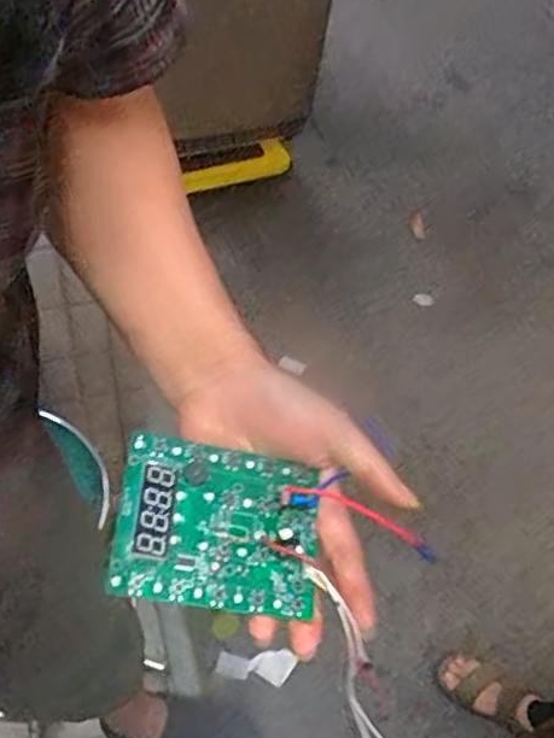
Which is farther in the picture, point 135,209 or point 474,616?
point 474,616

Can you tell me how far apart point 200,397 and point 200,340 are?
0.112ft

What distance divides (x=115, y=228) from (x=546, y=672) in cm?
137.0

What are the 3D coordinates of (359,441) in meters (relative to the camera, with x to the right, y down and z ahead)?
(0.047, 0.042, 0.420)

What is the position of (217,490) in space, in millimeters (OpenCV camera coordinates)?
(-34, 70, 417)

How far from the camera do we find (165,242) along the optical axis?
1.492 feet

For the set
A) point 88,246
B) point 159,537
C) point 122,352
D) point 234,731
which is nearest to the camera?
point 159,537

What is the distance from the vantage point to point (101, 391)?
1.17 metres

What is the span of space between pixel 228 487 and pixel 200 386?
6.3 cm

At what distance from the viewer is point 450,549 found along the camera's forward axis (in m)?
1.74

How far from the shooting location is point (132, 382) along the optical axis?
45.45 inches

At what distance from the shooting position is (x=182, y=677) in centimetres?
132.2

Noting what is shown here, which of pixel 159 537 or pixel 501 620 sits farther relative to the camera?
pixel 501 620

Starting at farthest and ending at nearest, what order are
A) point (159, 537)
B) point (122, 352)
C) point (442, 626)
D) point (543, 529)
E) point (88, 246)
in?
point (543, 529) → point (442, 626) → point (122, 352) → point (88, 246) → point (159, 537)

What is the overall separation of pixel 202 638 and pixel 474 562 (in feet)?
2.21

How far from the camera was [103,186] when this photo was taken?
45.9 cm

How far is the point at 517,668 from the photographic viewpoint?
1.46 meters

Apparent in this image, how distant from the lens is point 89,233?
461mm

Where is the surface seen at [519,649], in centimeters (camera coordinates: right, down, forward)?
(50.0, 58.0, 150.8)

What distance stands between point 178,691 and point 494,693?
24.42 inches

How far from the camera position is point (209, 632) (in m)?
1.49

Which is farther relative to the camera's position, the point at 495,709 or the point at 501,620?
the point at 501,620

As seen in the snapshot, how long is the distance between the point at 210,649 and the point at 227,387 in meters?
1.18
